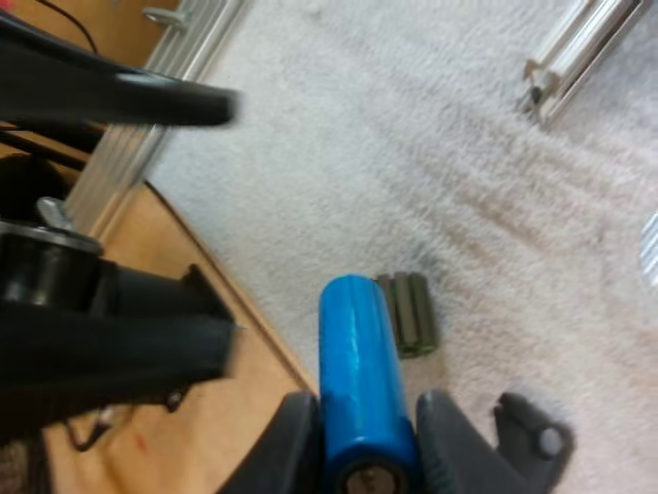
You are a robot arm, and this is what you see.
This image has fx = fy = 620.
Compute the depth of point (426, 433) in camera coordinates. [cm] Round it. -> 10 cm
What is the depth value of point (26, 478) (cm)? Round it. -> 60 cm
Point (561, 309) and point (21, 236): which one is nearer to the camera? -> point (561, 309)
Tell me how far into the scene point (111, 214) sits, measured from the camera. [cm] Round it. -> 61 cm
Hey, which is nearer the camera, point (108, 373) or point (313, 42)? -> point (108, 373)
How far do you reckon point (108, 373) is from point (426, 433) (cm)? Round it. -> 8 cm
